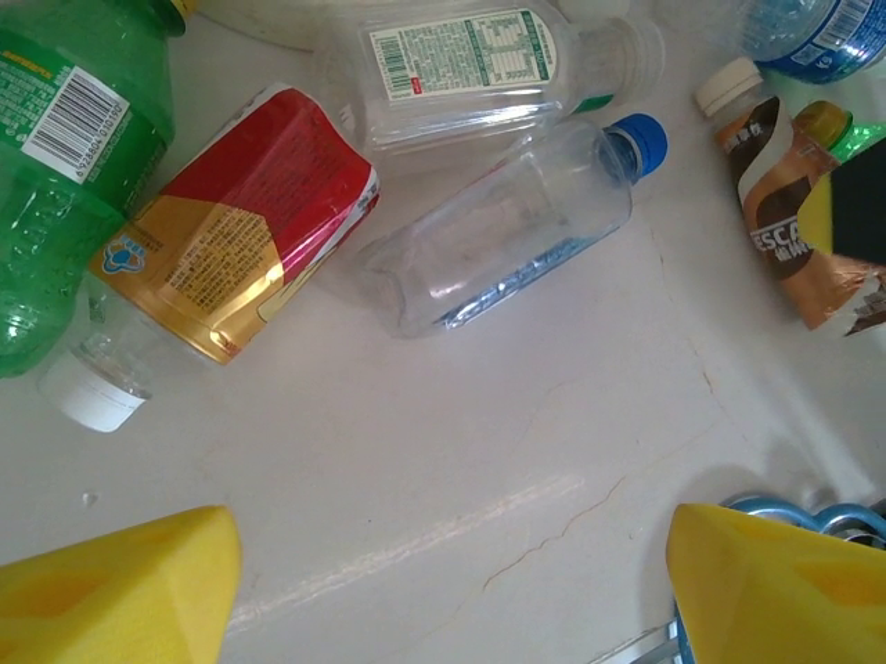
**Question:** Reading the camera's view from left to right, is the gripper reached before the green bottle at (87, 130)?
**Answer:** no

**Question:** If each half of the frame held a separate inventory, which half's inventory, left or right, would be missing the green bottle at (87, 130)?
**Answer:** right

